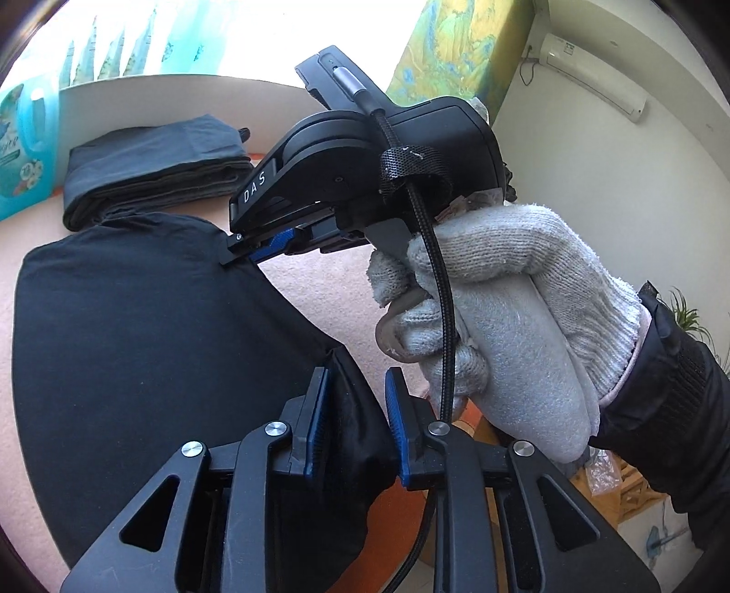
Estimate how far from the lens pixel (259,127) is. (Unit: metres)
Pixel (259,127) sits about 0.486 m away.
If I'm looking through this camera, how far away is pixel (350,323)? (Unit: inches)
Estimated at 9.0 in.
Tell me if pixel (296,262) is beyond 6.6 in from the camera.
Yes
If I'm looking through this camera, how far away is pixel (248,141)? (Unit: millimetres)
That's 491 mm.
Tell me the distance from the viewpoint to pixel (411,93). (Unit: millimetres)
Approximately 776 mm.
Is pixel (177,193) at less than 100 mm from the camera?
No
